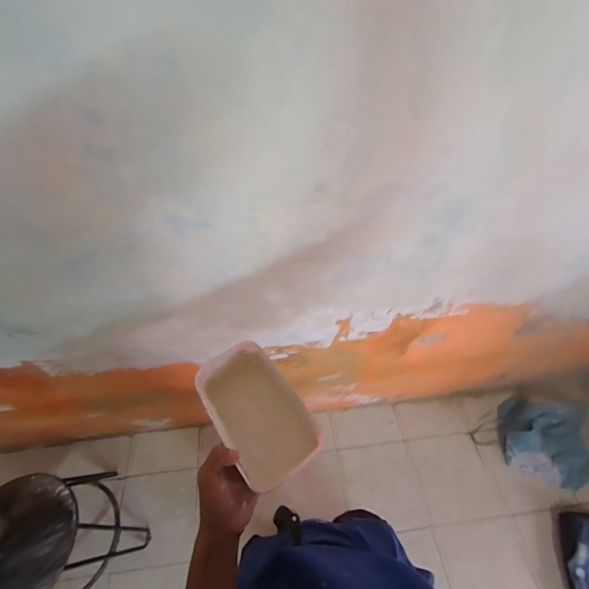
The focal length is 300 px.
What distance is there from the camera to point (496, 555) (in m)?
1.175

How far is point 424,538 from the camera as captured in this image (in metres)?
1.214

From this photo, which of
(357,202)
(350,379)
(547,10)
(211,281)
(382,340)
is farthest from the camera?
(350,379)

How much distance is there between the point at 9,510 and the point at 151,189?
3.329 ft

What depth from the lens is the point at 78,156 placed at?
0.337 metres

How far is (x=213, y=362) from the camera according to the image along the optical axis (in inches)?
17.65

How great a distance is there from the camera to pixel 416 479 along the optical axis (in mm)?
1302

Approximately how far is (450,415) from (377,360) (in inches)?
26.55

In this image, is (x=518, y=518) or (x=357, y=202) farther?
(x=518, y=518)

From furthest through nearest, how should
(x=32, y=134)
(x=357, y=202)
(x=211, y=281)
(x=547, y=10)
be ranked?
(x=211, y=281)
(x=357, y=202)
(x=32, y=134)
(x=547, y=10)

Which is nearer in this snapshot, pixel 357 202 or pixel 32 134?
pixel 32 134

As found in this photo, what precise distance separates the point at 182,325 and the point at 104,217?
31.2 cm

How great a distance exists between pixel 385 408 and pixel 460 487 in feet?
1.304

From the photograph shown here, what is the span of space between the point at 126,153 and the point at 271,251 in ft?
0.804

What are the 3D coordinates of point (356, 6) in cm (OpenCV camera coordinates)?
(5.5, -25.9, 27.4)

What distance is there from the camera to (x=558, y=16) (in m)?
0.286

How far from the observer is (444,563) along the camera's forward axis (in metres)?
1.174

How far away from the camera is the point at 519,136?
0.384m

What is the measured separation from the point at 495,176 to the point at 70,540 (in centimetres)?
126.5

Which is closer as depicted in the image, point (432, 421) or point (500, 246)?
point (500, 246)

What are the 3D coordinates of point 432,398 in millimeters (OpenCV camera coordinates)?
(638, 484, 1439)

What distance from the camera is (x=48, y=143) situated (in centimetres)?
32.6

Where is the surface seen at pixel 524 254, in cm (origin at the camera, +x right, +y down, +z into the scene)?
(44.7, -7.8, 60.9)
